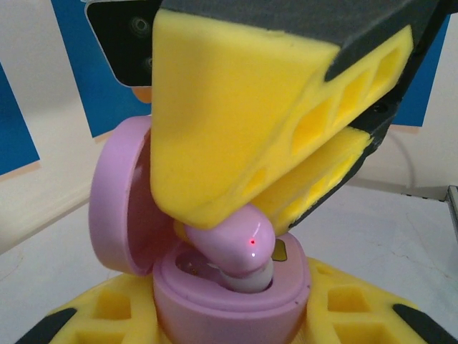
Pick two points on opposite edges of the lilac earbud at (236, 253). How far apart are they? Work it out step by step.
Physical size ~ 1.4 cm
Edges: (210, 262), (274, 241)
Size in the image = sqrt((274 - 210)**2 + (262 - 241)**2) = 67 px
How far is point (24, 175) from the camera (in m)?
0.533
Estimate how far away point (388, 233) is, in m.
0.484
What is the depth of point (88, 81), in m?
0.622
